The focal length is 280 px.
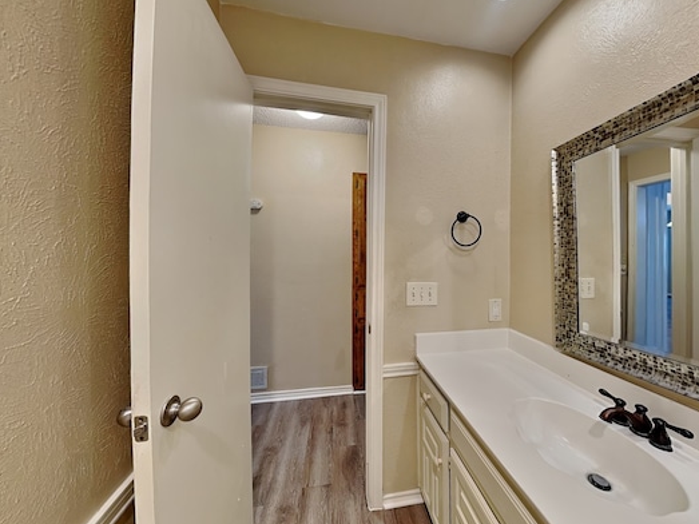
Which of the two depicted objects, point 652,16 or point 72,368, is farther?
point 652,16

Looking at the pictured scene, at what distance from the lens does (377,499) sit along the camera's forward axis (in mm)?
1462

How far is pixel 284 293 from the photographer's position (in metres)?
2.69

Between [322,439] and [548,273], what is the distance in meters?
1.89

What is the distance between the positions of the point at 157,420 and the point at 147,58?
788mm

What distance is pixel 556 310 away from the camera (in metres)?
1.18

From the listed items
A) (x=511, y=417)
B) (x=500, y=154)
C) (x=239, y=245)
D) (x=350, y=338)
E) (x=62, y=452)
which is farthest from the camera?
(x=350, y=338)

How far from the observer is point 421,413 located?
141cm

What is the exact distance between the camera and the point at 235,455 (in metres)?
1.21

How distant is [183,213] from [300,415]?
2166mm

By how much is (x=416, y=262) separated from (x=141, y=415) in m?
1.19

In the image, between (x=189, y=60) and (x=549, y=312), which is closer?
(x=189, y=60)

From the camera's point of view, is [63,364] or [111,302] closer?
[63,364]

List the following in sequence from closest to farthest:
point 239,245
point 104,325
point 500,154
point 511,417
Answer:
point 104,325 < point 511,417 < point 239,245 < point 500,154

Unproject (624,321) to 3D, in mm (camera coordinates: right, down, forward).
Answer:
(982, 212, 906)

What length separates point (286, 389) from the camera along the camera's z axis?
2.70m

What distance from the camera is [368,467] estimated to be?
4.91ft

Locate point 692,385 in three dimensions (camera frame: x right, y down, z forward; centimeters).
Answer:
(96, 35, 69)

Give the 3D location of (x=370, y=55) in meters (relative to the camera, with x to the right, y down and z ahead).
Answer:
(0.12, -1.05, 1.44)

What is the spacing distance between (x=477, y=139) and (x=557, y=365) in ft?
3.92

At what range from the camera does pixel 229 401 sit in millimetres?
1126

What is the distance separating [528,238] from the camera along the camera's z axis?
1373 millimetres

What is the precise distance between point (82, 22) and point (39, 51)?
0.16 metres
